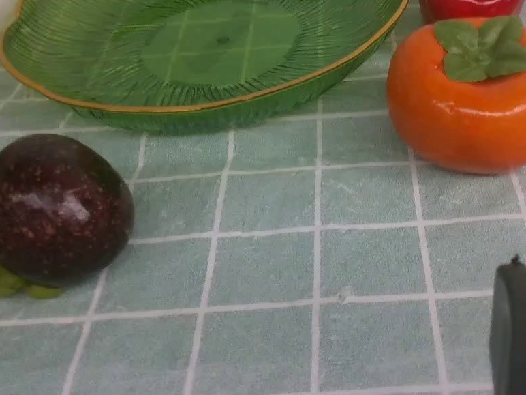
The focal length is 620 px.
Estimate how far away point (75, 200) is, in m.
0.25
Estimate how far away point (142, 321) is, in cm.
26.0
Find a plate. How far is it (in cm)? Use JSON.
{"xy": [183, 32], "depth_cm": 42.7}
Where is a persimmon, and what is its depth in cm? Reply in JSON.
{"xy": [483, 85], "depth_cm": 27.4}
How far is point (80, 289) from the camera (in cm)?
27.5
